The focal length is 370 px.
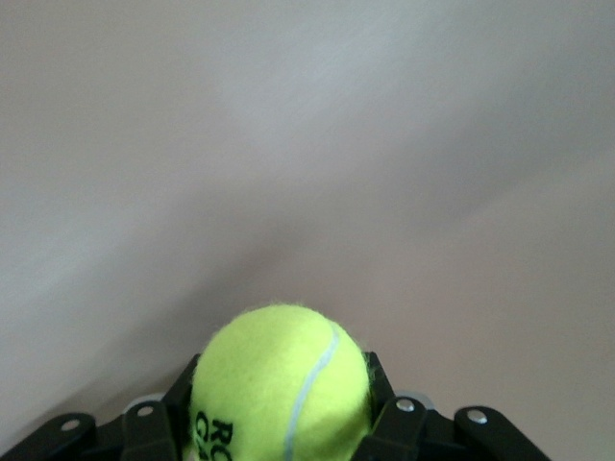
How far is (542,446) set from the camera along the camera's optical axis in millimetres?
374

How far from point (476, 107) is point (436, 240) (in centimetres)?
11.3

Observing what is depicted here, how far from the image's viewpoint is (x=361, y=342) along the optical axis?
0.33 metres

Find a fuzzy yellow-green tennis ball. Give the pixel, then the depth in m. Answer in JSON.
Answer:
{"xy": [279, 383], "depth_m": 0.128}

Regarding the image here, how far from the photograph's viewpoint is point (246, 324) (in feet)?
0.49

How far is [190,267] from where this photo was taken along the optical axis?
306mm

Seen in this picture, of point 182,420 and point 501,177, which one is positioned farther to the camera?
point 501,177

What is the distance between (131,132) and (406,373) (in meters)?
0.31

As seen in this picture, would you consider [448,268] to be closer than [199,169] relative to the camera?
No

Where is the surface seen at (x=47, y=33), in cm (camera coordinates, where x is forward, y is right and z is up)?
(26.3, -18.7, 14.2)

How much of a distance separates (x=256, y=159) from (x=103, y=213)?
0.418 ft

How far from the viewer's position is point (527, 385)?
0.36 m

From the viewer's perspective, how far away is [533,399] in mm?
362

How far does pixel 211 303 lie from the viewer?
31.3cm

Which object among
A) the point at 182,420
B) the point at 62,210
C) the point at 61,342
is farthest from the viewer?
the point at 61,342

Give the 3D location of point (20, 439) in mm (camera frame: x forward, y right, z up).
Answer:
(319, -250, -179)

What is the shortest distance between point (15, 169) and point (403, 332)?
341 mm

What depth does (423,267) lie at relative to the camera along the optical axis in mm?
323
